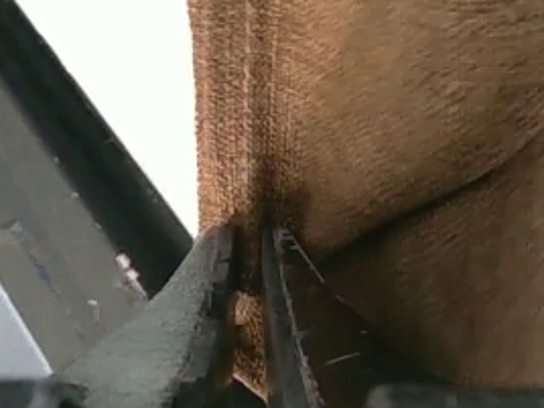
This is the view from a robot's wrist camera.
between the spot at pixel (183, 139) and the spot at pixel (396, 250) which is further from camera

The spot at pixel (183, 139)

between the spot at pixel (378, 358) and the spot at pixel (74, 37) which is further from camera

The spot at pixel (74, 37)

between the spot at pixel (7, 390) and the spot at pixel (437, 100) which is further from camera

The spot at pixel (437, 100)

How far back from the lens is the spot at pixel (439, 51)?

Roughly 11.2cm

How far is the spot at pixel (396, 250) located from the spot at pixel (7, 390)?

Roughly 10.3cm

How far is the spot at pixel (378, 358) away from the spot at pixel (183, 139)?

Roughly 11.7cm

